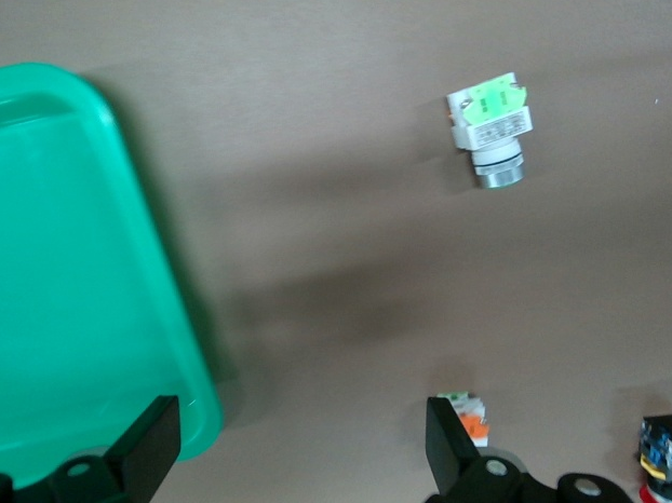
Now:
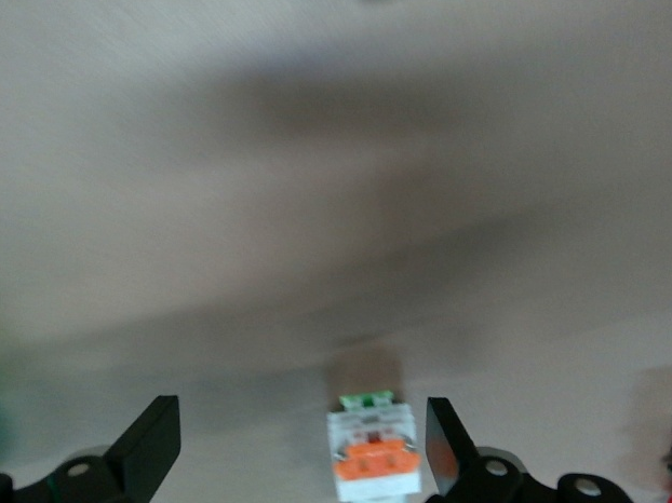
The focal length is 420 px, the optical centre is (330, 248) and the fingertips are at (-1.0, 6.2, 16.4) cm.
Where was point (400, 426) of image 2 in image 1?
[477, 409]
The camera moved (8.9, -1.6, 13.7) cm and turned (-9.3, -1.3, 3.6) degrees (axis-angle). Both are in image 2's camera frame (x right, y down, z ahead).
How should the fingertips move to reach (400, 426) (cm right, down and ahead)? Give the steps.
Same point in image 1: (477, 409)
Lens distortion: small
Without the rotation = (477, 409) rotated by (9.3, 1.3, -3.6) degrees = (488, 327)
Disparity in y = 327 - 426 = -99 px
Pixels from centre = 327 - 248 = 79 px
Depth = (focal length * move down - pixels from centre * move ahead) / disparity = (420 * (-1.6) - 79 * 13.7) / (-99) = (-672 - 1082.3) / (-99) = -1754.3 / (-99) = 17.7 cm
Right of the camera = (x - centre x) * depth / focal length = (400 - 330) * 17.7 / 420 = 3.0 cm
Down from the camera = (y - centre y) * depth / focal length = (426 - 248) * 17.7 / 420 = 7.5 cm
Offset = (right, down, depth) - fingertips = (3.0, 7.5, 17.7) - (-1.0, 6.2, 16.4) = (4.0, 1.3, 1.3) cm
Between the fingers? maybe
